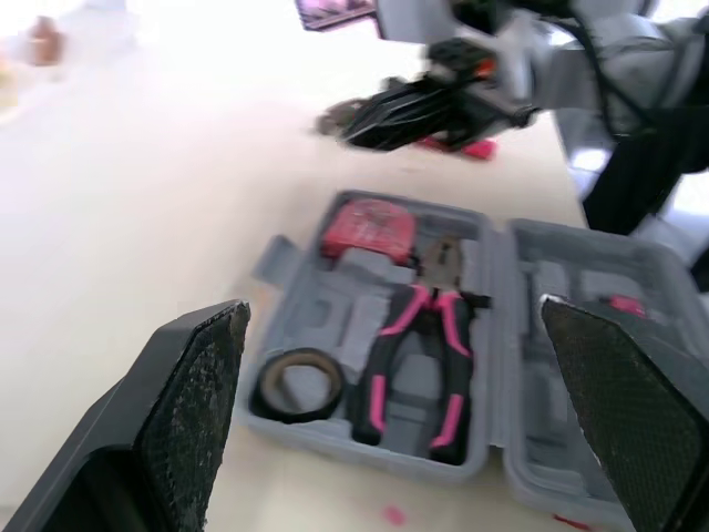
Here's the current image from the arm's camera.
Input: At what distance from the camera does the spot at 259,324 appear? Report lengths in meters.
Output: 0.256 meters or so.
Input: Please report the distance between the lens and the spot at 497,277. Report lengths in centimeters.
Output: 26.9 centimeters or so.
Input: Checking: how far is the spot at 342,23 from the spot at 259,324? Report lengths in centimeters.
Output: My estimate is 77.4 centimeters.
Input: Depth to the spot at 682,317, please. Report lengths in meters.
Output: It's about 0.251 meters away.
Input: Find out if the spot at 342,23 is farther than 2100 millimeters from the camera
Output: No
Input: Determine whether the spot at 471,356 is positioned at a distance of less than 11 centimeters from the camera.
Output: No
